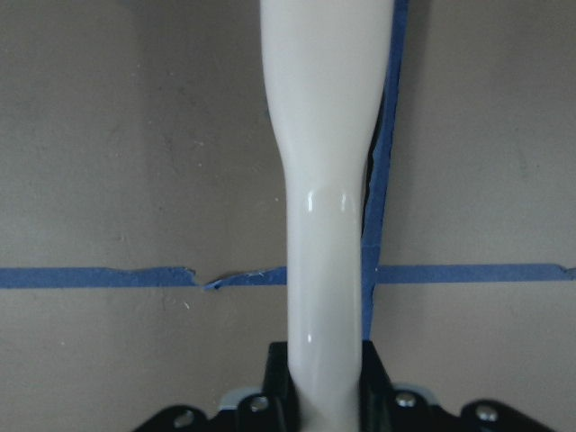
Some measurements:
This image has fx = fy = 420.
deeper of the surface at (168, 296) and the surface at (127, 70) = the surface at (168, 296)
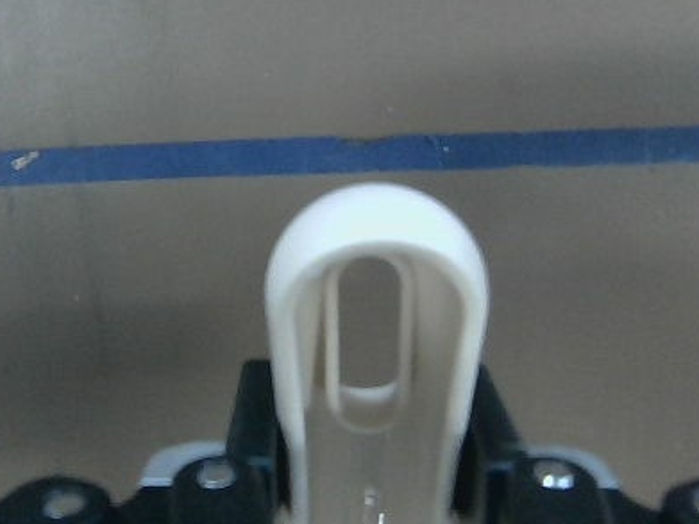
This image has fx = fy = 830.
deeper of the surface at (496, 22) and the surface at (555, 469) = the surface at (496, 22)
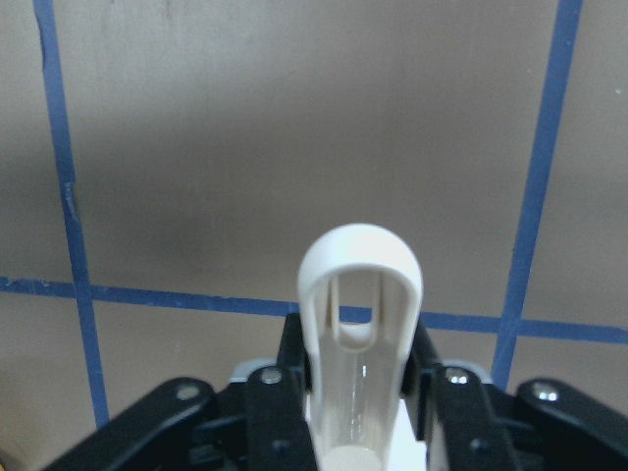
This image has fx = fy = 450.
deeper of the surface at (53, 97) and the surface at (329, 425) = the surface at (53, 97)
